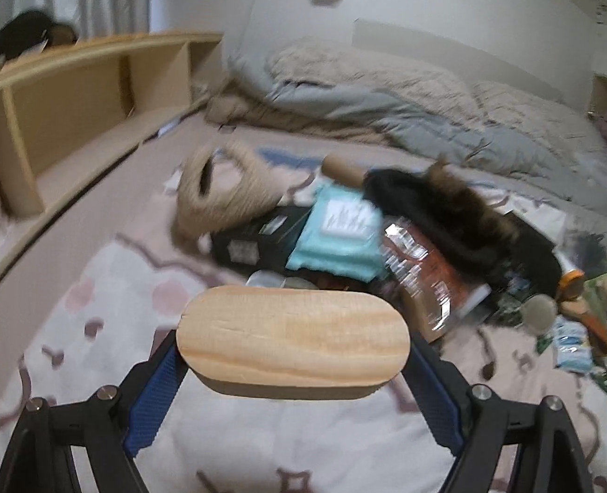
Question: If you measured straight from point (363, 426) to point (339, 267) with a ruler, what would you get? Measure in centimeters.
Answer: They're about 15.7 cm apart.

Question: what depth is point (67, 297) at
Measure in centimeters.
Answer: The depth is 22.7 cm.

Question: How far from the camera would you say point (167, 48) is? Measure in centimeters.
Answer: That's 71.2 cm.

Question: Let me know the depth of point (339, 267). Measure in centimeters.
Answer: 29.3 cm.

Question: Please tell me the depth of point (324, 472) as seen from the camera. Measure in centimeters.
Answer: Its depth is about 16.0 cm.

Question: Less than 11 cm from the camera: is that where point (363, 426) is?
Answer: No

